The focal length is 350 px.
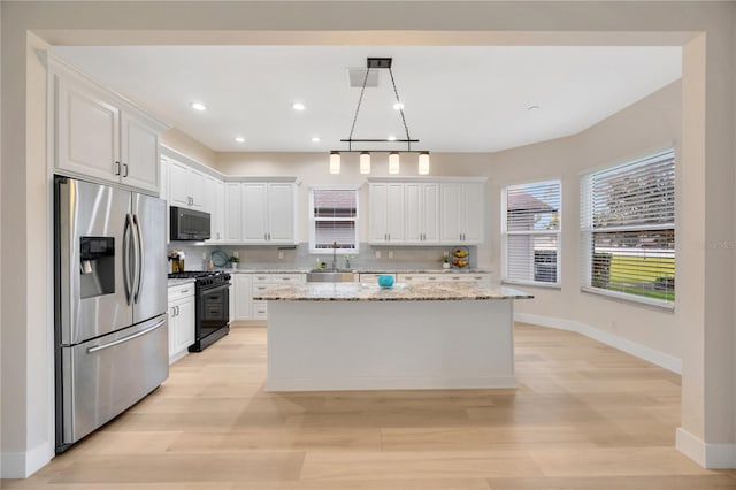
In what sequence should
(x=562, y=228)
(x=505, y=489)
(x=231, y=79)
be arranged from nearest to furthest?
1. (x=505, y=489)
2. (x=231, y=79)
3. (x=562, y=228)

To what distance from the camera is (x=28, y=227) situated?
78.8 inches

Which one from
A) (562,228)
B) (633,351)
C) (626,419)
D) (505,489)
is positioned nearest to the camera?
(505,489)

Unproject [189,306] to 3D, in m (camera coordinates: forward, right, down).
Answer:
(4.23, -2.15, 0.74)

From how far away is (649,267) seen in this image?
3.94 meters

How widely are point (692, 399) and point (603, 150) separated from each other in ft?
11.2

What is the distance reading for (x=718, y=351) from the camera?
206 centimetres

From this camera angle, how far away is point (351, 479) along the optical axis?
1972mm

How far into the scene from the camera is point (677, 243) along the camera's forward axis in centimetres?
347

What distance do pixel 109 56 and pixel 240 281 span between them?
3376 mm

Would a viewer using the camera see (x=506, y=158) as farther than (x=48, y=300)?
Yes

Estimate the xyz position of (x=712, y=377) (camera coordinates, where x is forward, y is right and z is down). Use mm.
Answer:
(2066, 2022, 780)

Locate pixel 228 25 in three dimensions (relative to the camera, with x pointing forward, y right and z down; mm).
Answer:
(2051, -814, -1276)

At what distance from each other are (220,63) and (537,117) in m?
3.70

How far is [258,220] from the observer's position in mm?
5812

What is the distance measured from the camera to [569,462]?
2.12m

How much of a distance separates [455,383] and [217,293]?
332 cm

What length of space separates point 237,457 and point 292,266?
163 inches

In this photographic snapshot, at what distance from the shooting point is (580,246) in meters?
4.98

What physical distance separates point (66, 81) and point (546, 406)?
408 cm

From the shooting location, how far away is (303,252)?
6.19m

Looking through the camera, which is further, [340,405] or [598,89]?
[598,89]

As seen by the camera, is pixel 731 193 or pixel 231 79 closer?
pixel 731 193
